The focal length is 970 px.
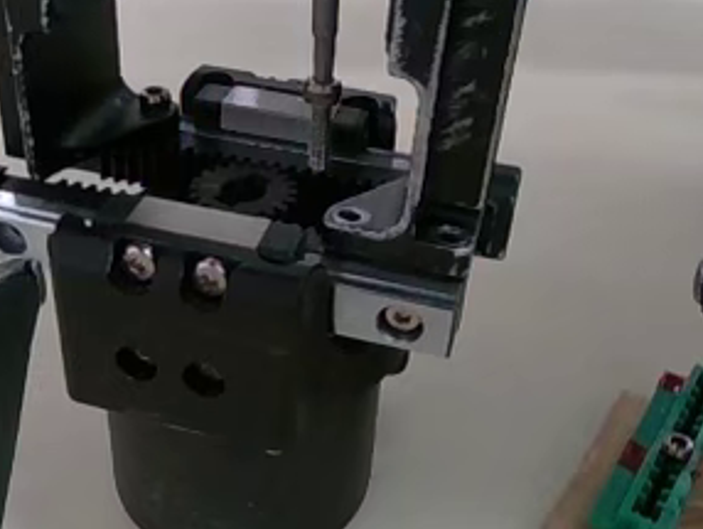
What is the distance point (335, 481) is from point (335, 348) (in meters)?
0.035

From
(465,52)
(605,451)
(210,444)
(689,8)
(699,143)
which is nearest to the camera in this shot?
(465,52)

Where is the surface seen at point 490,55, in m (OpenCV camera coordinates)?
(0.016, -0.025, 0.116)

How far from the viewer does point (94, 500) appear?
0.171 metres

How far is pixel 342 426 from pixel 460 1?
0.228 feet

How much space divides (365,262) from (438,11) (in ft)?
0.114

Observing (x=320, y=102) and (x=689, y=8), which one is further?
(x=689, y=8)

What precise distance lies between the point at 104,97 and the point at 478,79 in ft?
0.201

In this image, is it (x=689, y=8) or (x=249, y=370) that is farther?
(x=689, y=8)

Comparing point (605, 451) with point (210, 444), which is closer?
point (210, 444)

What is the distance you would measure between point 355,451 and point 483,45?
73 millimetres

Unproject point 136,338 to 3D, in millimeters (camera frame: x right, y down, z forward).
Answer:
(-28, 10, 127)

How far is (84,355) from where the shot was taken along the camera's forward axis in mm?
131

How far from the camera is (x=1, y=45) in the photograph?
0.414 ft

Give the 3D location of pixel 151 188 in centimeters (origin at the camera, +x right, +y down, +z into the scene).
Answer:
(-3.2, -1.2, 15.2)

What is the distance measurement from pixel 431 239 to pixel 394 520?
6.7 cm

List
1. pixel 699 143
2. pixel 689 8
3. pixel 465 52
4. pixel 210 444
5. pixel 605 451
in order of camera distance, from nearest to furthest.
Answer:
1. pixel 465 52
2. pixel 210 444
3. pixel 605 451
4. pixel 699 143
5. pixel 689 8

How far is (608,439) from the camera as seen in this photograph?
19.1 cm

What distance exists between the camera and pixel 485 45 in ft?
0.379

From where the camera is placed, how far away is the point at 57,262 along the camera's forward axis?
0.124 meters

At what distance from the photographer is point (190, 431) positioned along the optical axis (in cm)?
13.5

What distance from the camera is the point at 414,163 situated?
12.3 cm

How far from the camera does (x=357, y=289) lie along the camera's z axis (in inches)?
5.02
